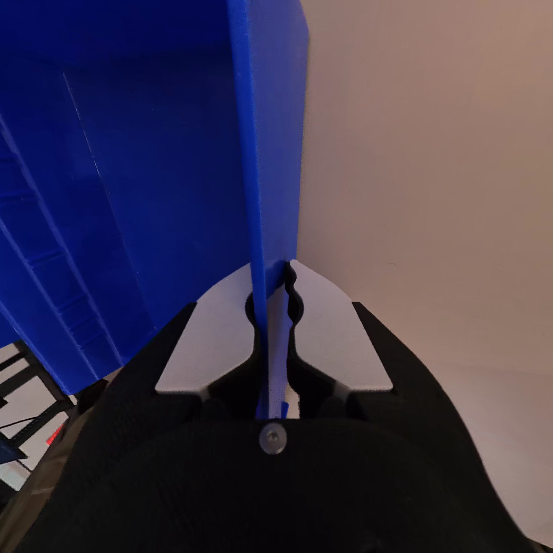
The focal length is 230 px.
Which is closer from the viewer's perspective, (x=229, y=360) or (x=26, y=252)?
(x=229, y=360)

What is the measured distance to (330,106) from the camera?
5.11 inches

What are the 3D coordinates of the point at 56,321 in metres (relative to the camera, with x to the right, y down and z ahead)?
(-0.187, 0.038, 0.197)

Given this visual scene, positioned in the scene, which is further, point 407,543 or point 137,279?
point 137,279

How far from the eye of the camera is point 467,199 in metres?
0.128

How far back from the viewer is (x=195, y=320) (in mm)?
87

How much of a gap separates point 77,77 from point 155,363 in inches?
8.47

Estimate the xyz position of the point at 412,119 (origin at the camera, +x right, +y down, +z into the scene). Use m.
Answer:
(0.070, -0.081, 0.120)

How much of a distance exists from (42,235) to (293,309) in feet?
0.687

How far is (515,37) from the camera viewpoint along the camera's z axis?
0.318 feet

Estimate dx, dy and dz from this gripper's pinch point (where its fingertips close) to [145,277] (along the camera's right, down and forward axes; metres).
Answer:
(-0.134, 0.008, 0.094)

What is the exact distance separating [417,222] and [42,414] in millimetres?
2292

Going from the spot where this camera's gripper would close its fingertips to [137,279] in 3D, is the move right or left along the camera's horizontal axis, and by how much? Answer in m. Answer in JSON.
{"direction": "left", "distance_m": 0.145}

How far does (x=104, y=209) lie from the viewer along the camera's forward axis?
20.6cm

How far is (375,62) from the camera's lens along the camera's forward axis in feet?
0.378

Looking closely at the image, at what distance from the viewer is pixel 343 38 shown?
11.5cm

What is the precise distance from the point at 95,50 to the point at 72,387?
0.866 ft

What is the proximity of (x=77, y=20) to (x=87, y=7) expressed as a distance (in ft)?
0.047

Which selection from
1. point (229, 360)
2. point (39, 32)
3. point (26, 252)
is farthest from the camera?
point (26, 252)

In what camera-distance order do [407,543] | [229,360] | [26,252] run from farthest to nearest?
[26,252] → [229,360] → [407,543]

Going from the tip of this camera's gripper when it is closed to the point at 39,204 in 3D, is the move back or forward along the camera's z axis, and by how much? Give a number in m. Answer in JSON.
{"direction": "forward", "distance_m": 0.030}

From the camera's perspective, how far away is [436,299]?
16.0cm

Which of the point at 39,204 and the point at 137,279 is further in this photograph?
the point at 137,279

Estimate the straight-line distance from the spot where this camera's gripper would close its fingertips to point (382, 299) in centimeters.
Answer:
8.9

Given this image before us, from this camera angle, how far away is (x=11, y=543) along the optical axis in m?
0.345

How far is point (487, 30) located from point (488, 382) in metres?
0.213

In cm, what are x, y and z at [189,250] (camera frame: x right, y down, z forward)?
(-7.7, -2.3, 20.6)
